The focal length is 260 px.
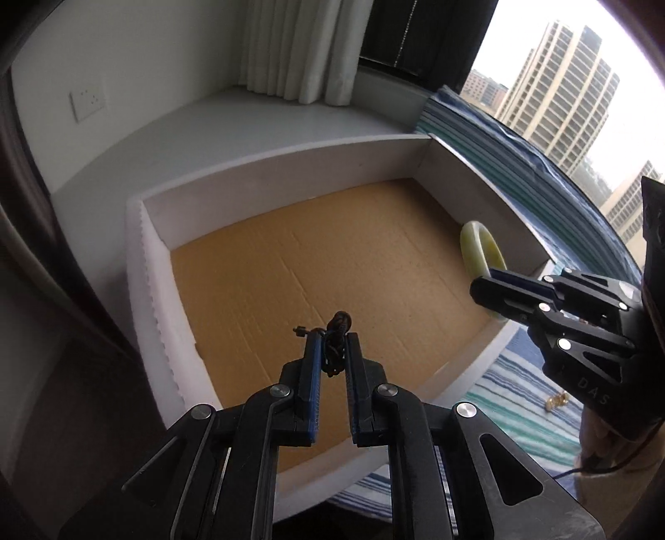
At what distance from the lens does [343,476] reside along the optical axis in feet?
0.387

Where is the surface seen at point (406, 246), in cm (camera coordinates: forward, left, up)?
(35.4, -10.9, 3.9)

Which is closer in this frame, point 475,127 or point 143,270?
point 143,270

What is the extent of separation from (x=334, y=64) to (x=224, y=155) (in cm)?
41.1

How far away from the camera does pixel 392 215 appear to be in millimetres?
385

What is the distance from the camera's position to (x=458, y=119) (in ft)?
1.692

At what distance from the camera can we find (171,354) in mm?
146

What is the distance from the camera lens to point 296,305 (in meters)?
0.278

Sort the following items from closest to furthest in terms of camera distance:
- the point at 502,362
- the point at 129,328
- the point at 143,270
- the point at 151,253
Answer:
1. the point at 143,270
2. the point at 151,253
3. the point at 129,328
4. the point at 502,362

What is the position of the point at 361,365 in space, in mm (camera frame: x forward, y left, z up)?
(92, -12, -34)

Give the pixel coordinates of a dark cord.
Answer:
[338,332]

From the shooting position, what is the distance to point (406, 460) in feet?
0.159

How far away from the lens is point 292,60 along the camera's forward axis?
1.614 feet

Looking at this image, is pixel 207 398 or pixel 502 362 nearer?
pixel 207 398

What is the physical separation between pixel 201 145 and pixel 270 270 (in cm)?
35.1

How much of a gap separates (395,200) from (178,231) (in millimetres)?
334

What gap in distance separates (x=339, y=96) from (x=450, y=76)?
35.2cm

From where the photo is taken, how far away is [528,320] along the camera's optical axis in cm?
10.3
